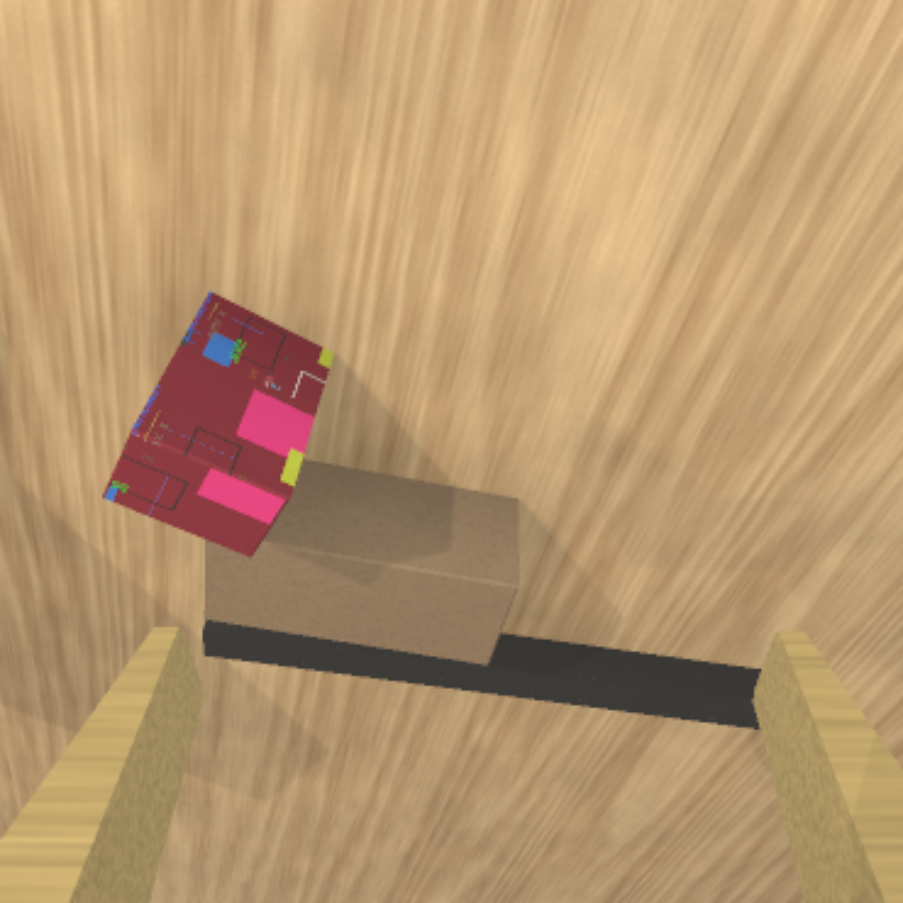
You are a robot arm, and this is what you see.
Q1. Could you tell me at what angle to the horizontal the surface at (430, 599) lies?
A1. 0 deg

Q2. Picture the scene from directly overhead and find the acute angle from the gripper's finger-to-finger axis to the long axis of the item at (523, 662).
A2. 10 deg

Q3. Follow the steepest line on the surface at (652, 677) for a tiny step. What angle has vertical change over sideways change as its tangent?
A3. 89 deg

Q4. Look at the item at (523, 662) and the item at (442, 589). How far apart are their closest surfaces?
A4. 0.035 m

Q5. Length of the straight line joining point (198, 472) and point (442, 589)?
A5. 0.098 m

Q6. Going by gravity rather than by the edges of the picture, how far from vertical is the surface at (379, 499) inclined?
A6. 0 deg

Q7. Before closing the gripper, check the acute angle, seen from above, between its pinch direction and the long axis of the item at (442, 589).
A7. 12 deg

